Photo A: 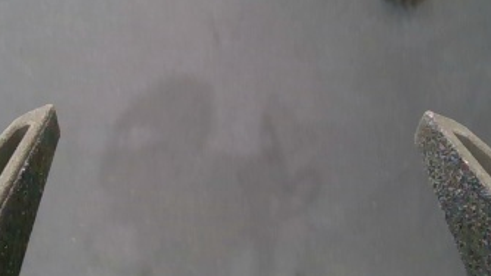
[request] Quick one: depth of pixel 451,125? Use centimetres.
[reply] roughly 12.2 cm
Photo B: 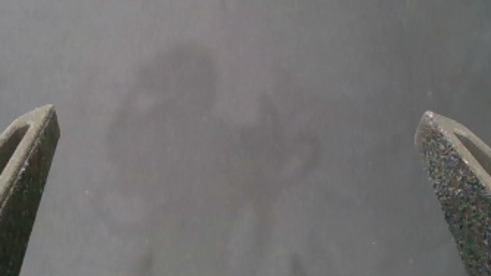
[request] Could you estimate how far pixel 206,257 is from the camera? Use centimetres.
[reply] roughly 34.3 cm
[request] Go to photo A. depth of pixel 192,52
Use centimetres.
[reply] roughly 38.1 cm
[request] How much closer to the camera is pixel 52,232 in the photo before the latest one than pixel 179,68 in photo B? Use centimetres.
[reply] 5.6 cm
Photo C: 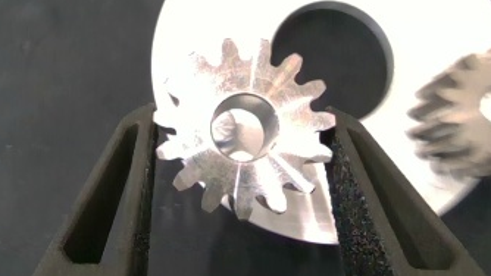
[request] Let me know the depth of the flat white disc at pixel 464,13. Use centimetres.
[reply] roughly 20.4 cm
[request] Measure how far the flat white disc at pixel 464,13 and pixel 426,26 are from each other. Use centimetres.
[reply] roughly 1.6 cm
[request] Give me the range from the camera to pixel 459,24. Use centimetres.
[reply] roughly 20.3 cm
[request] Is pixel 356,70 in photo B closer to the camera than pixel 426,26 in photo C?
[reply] no
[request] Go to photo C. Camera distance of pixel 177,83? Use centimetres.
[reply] roughly 10.6 cm
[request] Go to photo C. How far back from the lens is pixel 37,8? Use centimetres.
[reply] roughly 19.2 cm
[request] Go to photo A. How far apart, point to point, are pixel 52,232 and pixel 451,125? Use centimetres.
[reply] roughly 28.6 cm
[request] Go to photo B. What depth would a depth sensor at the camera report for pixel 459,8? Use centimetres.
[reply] roughly 41.3 cm
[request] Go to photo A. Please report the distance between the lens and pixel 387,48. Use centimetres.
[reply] roughly 39.3 cm
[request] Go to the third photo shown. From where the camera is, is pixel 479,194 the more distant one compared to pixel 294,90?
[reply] yes
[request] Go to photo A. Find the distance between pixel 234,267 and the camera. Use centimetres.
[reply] roughly 32.8 cm
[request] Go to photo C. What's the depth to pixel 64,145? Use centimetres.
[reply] roughly 18.4 cm
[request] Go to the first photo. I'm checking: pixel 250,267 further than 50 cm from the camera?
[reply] no
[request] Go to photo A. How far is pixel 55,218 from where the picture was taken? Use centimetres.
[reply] roughly 32.9 cm
